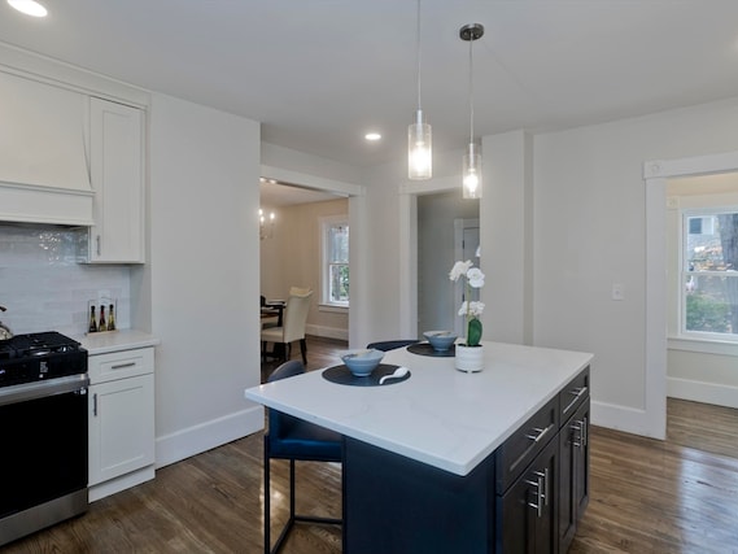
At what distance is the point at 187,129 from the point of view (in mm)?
2989

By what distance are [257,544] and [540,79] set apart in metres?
3.11

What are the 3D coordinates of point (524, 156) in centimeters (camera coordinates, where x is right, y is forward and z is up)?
(137, 364, 106)

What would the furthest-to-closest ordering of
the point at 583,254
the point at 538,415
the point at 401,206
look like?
the point at 401,206 → the point at 583,254 → the point at 538,415

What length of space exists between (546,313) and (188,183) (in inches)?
126

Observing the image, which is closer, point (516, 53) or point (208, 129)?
point (516, 53)

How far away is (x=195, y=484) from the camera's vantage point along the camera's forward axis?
103 inches

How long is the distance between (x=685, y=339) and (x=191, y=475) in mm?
4683

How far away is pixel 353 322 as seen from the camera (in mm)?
4938

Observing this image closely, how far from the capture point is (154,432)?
276cm

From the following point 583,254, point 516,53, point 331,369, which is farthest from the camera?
point 583,254

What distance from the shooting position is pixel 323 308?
312 inches

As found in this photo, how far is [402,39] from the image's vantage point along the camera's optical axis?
7.09 ft

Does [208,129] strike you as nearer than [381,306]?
Yes

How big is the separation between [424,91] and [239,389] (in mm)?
2640

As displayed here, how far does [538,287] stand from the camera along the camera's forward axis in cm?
383

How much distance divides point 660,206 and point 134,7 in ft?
12.1

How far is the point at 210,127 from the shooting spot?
311 cm

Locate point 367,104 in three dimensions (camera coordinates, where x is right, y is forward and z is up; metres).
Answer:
(-0.01, 3.03, 1.26)

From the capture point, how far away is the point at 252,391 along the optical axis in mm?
1594

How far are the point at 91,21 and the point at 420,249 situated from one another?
493cm

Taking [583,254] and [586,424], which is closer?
[586,424]

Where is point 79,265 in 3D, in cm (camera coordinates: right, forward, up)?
(-195, 281, 8)
